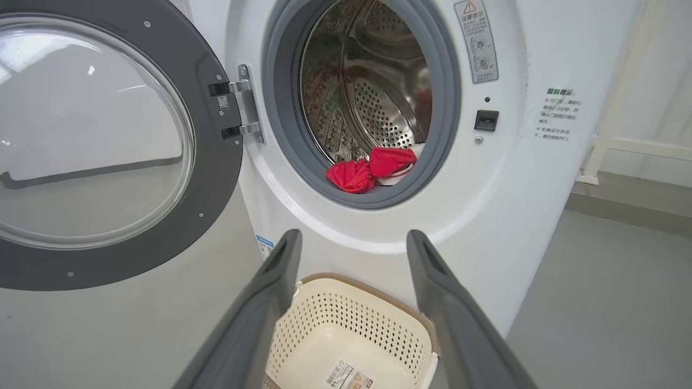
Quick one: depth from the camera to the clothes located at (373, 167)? 47.9 cm
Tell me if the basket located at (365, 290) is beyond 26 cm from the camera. Yes
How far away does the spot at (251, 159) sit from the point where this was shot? 54.4 cm
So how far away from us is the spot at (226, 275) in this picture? 73.3 cm
